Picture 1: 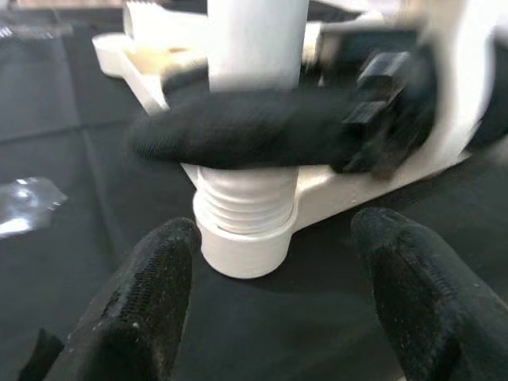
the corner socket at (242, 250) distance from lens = 7 inches
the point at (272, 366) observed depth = 7 inches
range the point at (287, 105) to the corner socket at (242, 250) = 4 inches
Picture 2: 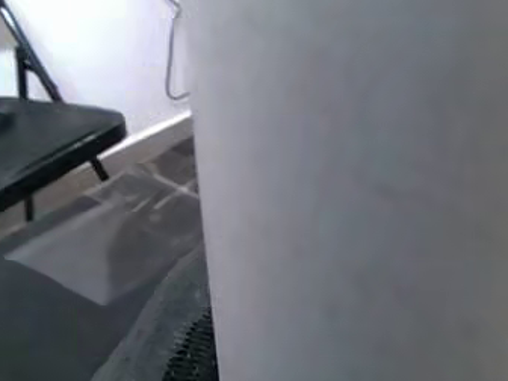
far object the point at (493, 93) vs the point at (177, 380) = the point at (177, 380)
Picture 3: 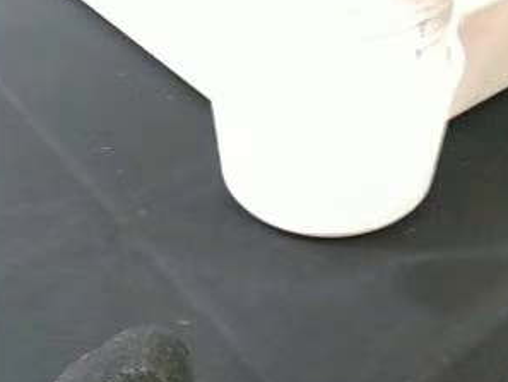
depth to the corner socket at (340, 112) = 6 inches
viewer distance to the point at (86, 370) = 3 inches
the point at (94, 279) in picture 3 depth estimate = 7 inches
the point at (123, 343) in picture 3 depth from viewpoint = 4 inches
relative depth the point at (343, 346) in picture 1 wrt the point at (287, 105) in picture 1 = 3 inches
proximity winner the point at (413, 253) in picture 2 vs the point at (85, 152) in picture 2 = the point at (413, 253) in picture 2
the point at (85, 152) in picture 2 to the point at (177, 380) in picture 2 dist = 43 inches
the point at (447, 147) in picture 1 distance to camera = 4 inches
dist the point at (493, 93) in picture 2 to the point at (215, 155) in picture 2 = 1 inch
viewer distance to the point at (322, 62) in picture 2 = 2 inches
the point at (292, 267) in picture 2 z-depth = 2 inches
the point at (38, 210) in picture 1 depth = 9 inches
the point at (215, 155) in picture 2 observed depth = 2 inches
